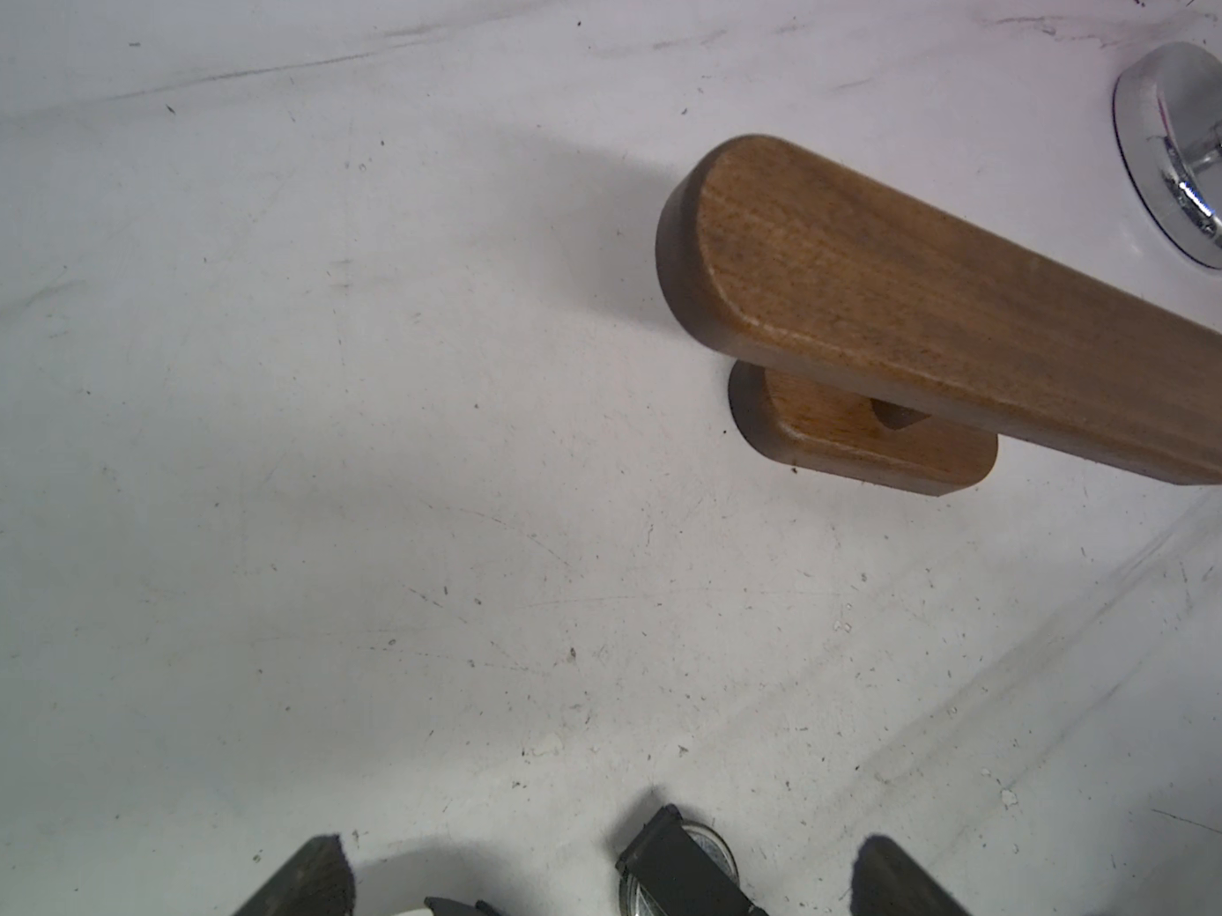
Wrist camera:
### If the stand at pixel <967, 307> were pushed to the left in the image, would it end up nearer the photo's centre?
yes

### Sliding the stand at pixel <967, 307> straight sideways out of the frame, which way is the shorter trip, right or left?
right

